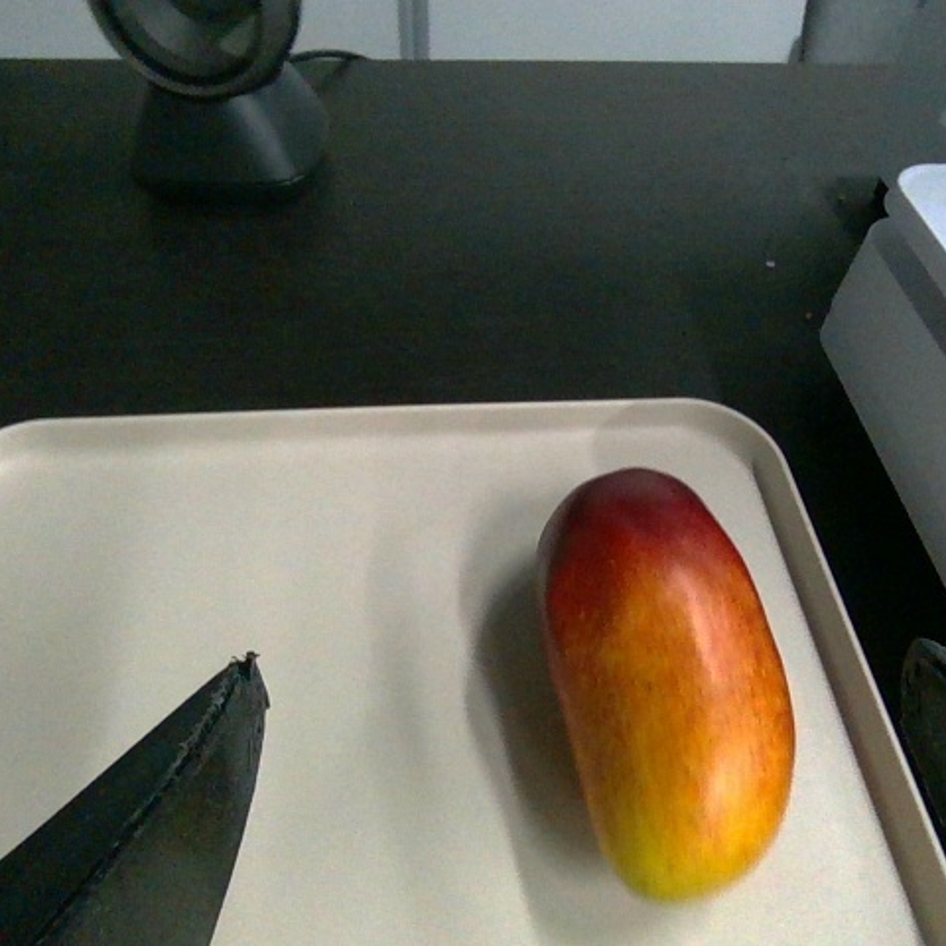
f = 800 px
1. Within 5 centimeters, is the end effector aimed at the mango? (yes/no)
no
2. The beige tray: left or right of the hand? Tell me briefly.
left
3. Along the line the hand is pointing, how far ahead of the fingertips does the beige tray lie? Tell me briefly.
13.9 centimeters ahead.
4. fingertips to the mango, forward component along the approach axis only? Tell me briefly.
Approximately 7.0 centimeters.
